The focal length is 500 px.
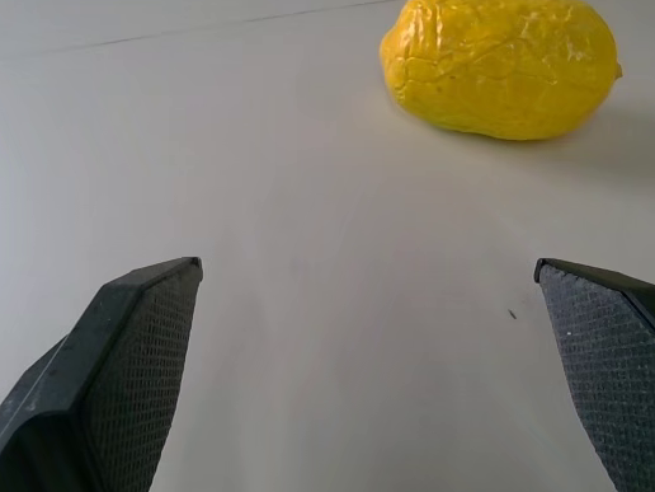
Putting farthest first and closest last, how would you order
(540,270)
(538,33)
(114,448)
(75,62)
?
(75,62) → (538,33) → (540,270) → (114,448)

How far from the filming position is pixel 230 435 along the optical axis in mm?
118

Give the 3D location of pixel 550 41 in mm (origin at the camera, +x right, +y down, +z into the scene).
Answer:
(72, -66, 160)

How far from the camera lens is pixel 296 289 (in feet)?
0.484

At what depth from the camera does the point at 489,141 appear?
19.4cm

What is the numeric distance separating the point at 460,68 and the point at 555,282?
0.100 meters

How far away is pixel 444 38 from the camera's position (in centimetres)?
16.9

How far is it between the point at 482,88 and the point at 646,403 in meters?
0.128

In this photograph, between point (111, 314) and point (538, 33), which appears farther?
point (538, 33)

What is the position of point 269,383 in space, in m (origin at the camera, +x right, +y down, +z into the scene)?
(-0.015, 0.035, 0.127)

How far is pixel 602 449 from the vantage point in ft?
0.262

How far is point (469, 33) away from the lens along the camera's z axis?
16.6 centimetres

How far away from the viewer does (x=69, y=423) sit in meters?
0.057

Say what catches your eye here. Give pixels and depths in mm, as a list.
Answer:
- lemon [499,59]: 164 mm

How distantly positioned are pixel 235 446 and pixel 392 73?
0.139 metres

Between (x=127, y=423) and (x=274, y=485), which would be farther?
(x=274, y=485)

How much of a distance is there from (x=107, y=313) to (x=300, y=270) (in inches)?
3.40

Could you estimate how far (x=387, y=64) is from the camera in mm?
187
